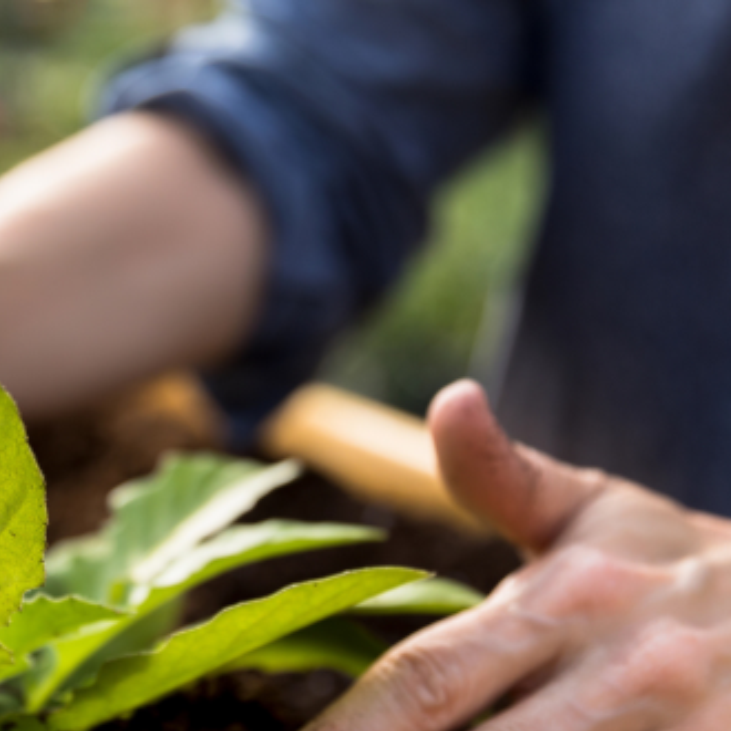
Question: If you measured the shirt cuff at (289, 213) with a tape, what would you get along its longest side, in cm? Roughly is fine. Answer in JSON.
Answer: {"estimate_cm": 13}

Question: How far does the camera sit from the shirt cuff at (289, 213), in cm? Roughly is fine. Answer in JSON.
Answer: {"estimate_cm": 62}

